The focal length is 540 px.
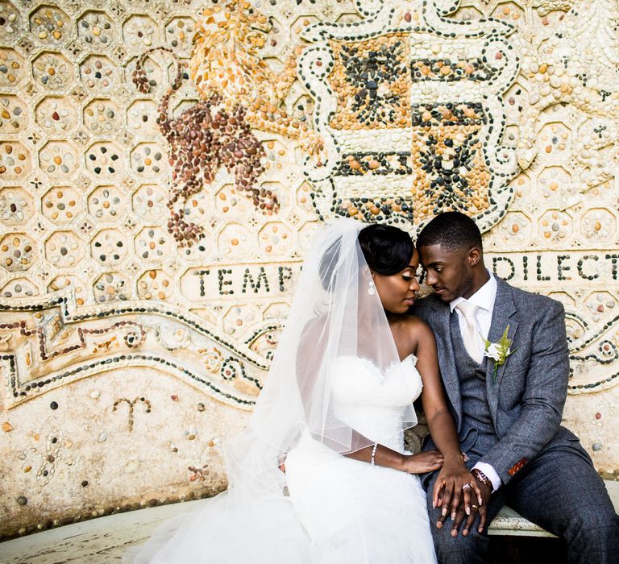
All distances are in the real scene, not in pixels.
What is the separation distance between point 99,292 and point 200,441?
1127 mm

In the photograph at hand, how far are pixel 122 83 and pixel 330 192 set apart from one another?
145 centimetres

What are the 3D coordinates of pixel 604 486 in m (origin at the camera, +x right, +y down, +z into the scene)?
(1.40, 0.97, 2.58)

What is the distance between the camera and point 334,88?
10.9 feet

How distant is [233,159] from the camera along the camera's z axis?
11.1 ft

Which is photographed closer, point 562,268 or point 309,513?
point 309,513

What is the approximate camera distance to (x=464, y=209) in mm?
3326

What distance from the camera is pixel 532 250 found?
3350 millimetres

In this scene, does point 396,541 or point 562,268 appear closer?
point 396,541

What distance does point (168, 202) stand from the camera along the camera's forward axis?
340 centimetres

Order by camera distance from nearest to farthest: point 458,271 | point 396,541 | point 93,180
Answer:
point 396,541
point 458,271
point 93,180

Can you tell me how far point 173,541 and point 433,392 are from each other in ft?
4.91

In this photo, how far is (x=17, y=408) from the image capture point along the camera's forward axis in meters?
3.29

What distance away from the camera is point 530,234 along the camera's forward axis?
3348 mm

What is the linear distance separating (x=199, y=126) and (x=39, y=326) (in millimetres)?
1572

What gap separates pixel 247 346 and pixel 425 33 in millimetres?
2203

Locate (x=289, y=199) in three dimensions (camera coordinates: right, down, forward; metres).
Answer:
(-0.12, -0.52, 3.42)

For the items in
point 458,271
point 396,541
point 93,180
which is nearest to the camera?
point 396,541

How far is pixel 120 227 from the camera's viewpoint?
11.2 feet

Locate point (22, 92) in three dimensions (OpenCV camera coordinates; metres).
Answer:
(-1.73, -1.15, 3.28)

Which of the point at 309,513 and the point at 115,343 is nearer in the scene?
the point at 309,513

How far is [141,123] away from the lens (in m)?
3.38

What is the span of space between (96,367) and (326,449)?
1.55 meters
